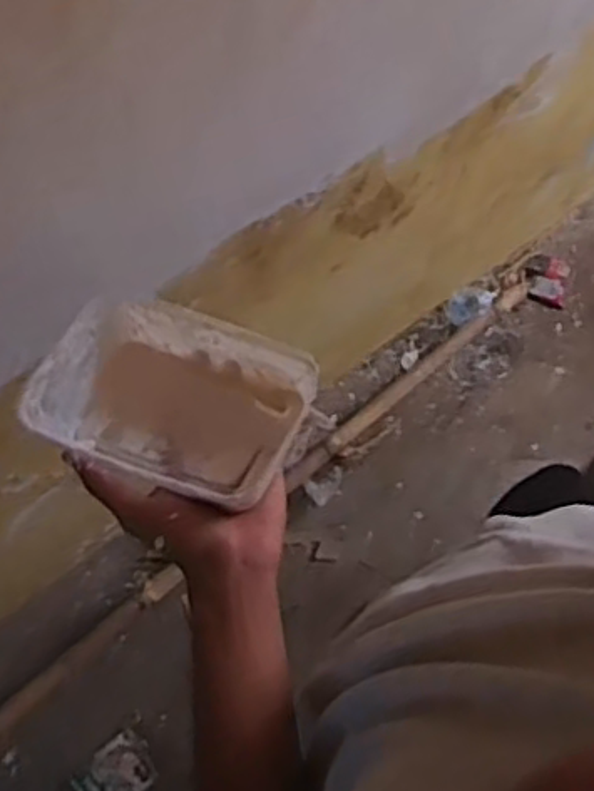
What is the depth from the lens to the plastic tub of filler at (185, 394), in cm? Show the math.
Edges: (49, 353), (297, 444)
True size parallel to the image plane ≈ 17.4 cm
Size in the image = √((297 - 49)² + (444 - 353)²) = 264 px
Focal length ≈ 950 px
Distance = focal length · true size / size in the image = 950 · 17.4 / 264 = 62.6 cm
